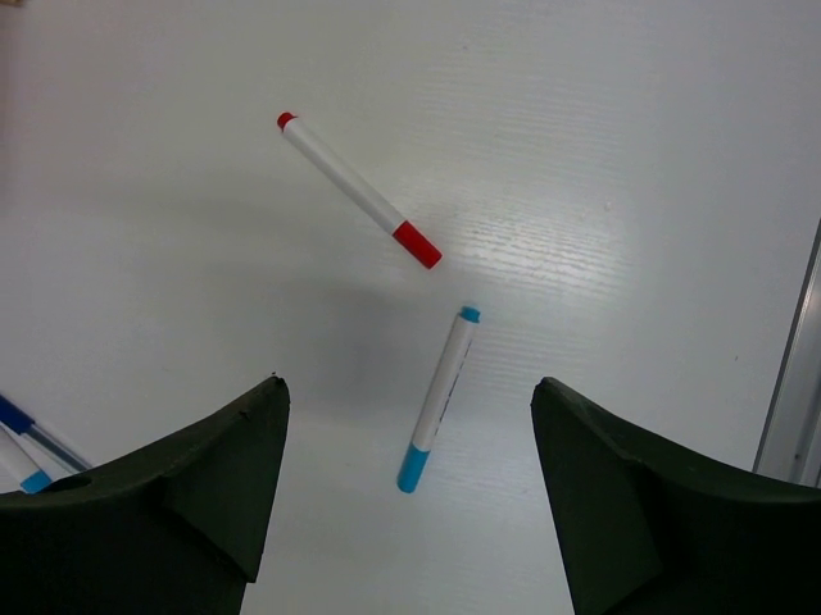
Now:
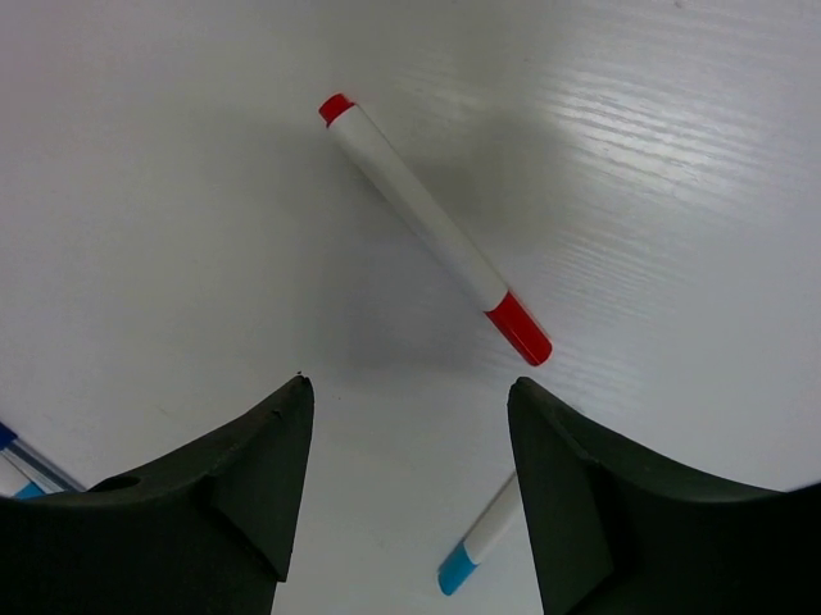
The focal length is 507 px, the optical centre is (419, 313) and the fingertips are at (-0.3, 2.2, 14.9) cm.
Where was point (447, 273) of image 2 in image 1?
[362, 214]
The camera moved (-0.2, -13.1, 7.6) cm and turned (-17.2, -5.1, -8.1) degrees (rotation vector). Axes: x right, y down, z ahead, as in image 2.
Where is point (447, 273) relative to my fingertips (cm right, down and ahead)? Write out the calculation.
In image 1: (362, 214)
Lens distortion: small
Without the rotation = (362, 214) rotated by (17.2, 5.1, 8.1) degrees = (431, 37)
Shift in y = 37 - 273 = -236 px
Pixels from centre = 37 - 313 = -276 px
Depth = (focal length * move down - pixels from centre * move ahead) / shift = (507 * (-13.1) - (-276) * 7.6) / (-236) = (-6641.7 - (-2097.6)) / (-236) = -4544.1 / (-236) = 19.3 cm
Right of the camera = (x - centre x) * depth / focal length = (447 - 419) * 19.3 / 507 = 1.1 cm
Down from the camera = (y - centre y) * depth / focal length = (273 - 313) * 19.3 / 507 = -1.5 cm
From the fingertips = (right, down, depth) - fingertips = (1.1, -1.5, 19.3) - (-0.3, 2.2, 14.9) = (1.4, -3.7, 4.4) cm
Is that point where the fingertips would close? no
